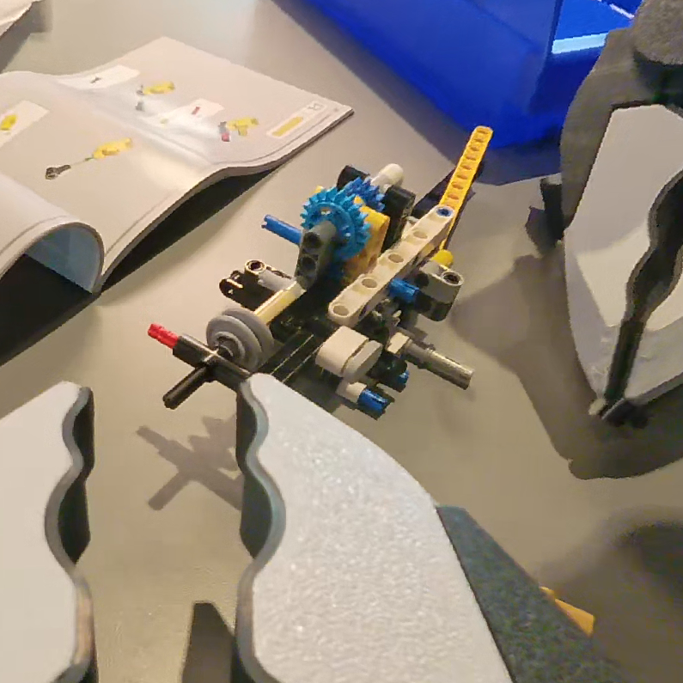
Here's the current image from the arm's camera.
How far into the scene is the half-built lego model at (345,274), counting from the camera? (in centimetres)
approximately 22.8 cm
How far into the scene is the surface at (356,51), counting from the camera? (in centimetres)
approximately 44.4 cm
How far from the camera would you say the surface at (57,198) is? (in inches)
approximately 10.5 in
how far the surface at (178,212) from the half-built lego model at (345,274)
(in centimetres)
approximately 10.5 cm
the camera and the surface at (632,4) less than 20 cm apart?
nope
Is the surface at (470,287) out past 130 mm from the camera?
yep
